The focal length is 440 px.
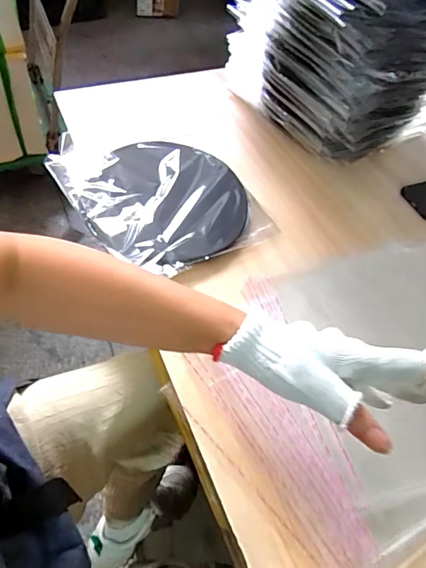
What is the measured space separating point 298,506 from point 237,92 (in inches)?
27.76

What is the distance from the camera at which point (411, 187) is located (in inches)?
30.02

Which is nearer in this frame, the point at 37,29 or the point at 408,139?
the point at 408,139

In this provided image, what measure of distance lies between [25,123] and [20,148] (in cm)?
9.7

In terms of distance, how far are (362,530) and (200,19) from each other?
8.839 ft

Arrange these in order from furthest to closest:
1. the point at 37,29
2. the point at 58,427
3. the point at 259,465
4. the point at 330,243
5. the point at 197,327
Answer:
the point at 37,29
the point at 330,243
the point at 58,427
the point at 259,465
the point at 197,327

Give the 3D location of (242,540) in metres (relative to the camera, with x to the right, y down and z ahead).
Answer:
(0.026, 0.247, 0.437)

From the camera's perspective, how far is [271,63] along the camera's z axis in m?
0.71

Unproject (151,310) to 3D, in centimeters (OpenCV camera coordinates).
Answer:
(-5.1, 2.1, 34.7)

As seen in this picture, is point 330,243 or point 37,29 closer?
point 330,243

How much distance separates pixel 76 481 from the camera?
54.0 centimetres

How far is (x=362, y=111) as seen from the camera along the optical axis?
650 millimetres

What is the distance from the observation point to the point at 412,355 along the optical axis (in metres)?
0.33

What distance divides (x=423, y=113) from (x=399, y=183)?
114 millimetres

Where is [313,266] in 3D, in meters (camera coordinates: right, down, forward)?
(0.135, -0.025, 0.629)

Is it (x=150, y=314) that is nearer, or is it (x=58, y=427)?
(x=150, y=314)

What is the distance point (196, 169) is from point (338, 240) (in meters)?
0.24

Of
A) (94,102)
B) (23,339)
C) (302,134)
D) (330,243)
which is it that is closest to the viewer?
(330,243)

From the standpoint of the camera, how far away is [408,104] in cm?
69.1

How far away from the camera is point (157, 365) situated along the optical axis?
52.3 centimetres

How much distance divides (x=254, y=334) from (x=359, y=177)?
51.2 cm

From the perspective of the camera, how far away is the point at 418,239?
69.5cm

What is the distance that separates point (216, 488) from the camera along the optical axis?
0.46 m
